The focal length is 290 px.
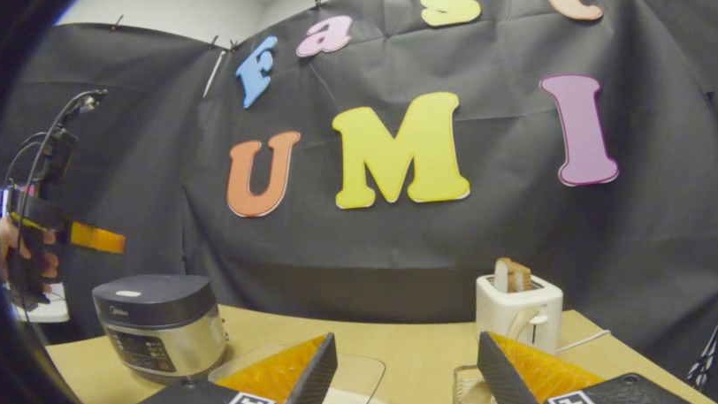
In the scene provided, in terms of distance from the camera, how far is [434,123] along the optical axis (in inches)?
26.72

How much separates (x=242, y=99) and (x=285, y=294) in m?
0.877

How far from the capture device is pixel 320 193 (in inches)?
32.00

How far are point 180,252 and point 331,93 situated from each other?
948 mm

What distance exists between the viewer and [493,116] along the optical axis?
0.611 meters

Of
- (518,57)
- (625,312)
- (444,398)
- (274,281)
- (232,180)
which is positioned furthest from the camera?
(232,180)

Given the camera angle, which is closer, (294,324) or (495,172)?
(495,172)

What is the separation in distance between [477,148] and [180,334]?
0.712 metres

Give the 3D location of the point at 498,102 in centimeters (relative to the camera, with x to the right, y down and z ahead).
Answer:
(32.3, -28.5, 61.0)

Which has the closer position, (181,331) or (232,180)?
(181,331)

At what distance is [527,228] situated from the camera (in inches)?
21.95

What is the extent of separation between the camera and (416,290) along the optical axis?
0.659 metres

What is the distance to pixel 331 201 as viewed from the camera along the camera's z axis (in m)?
0.791

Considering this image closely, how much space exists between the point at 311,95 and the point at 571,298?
100.7cm

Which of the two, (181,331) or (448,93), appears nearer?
(181,331)

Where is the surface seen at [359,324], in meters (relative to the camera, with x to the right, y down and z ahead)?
(-0.007, 0.356, 0.690)

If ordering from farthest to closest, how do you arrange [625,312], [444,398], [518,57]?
[518,57]
[625,312]
[444,398]

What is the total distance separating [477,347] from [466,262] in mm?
222

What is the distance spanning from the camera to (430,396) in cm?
33.7

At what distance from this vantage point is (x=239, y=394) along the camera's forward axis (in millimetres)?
70

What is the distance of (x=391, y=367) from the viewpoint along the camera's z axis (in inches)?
17.76

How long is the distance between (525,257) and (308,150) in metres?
0.680

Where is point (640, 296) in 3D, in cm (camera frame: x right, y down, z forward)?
(65.1, 23.3, 40.0)
